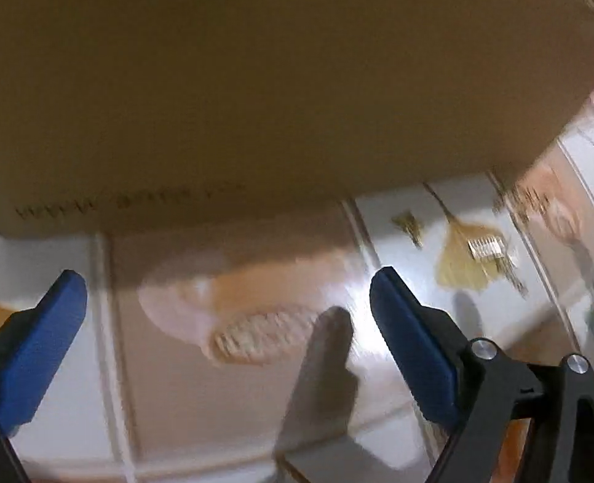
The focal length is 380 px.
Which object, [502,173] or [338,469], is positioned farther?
[502,173]

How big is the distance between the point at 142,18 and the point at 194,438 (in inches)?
4.55

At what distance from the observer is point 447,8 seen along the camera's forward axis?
7.5cm

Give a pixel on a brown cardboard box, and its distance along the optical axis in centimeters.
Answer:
(227, 26), 6.5 centimeters

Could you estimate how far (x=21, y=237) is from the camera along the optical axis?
0.373ft

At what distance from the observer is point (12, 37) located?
4.8 cm

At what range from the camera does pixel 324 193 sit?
0.15 metres

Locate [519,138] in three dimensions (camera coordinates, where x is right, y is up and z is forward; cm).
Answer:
(11.4, 4.4, 16.1)

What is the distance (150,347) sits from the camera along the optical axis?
0.377 feet

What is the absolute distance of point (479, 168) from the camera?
17.6 cm

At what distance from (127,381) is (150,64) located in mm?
96

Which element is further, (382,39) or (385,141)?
(385,141)

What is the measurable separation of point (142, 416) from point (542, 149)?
235mm

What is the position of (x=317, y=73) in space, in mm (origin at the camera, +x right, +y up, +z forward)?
(6, 40, 86)

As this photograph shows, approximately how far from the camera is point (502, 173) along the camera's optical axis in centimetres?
19.7

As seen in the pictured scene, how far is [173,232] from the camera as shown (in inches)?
5.34

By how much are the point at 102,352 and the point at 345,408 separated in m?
0.08

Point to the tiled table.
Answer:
(115,395)

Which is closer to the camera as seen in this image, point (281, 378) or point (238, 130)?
point (238, 130)
